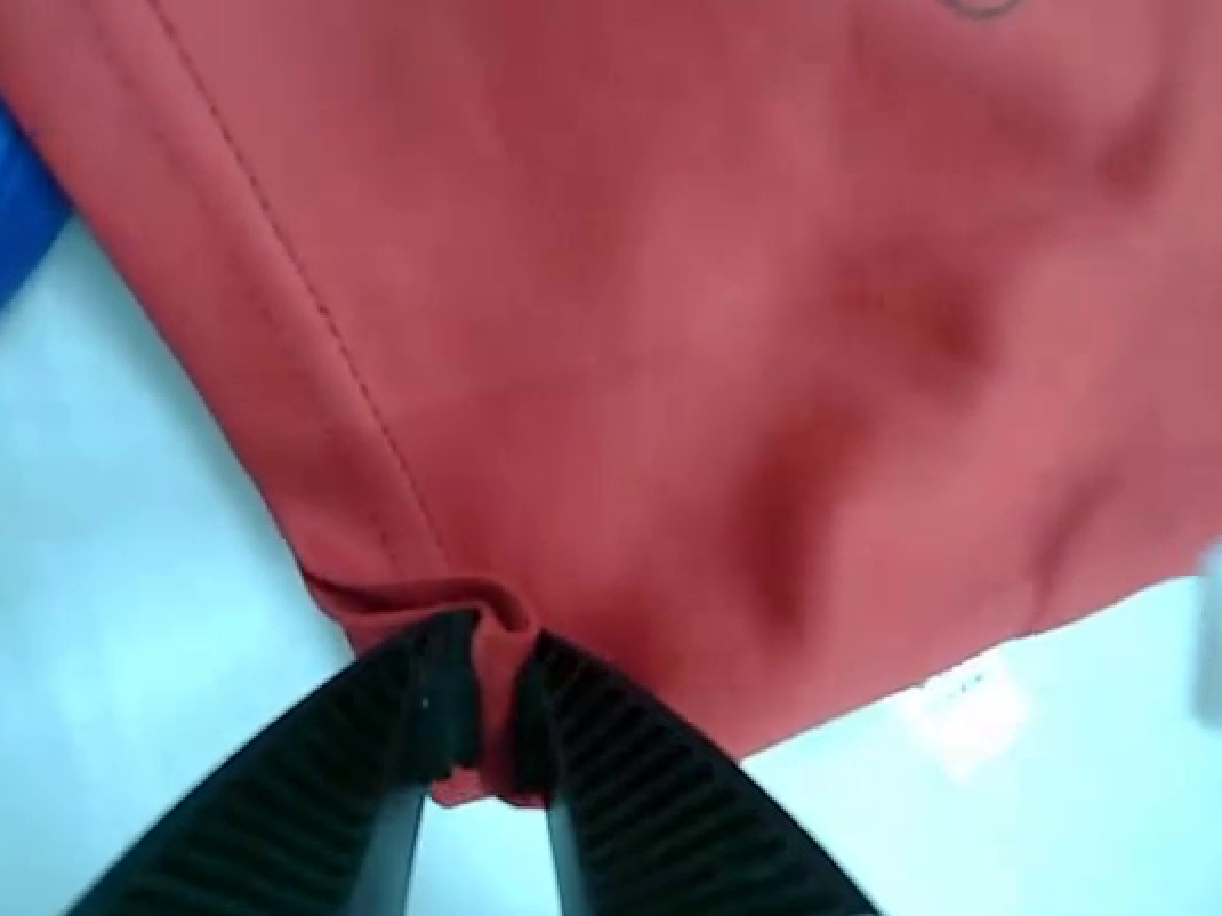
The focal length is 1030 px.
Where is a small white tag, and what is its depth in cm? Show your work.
Location: (965, 713)
Endpoints: (922, 743), (1019, 687)
Size in pixels = √((1019 − 922)² + (743 − 687)²) = 112 px
Real size ≈ 1.6 cm
Depth = focal length × real size ÷ size in pixels = 1030 × 1.6 ÷ 112 = 14.7 cm
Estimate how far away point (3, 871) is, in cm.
16.6
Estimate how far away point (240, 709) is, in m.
0.155
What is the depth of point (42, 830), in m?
0.163
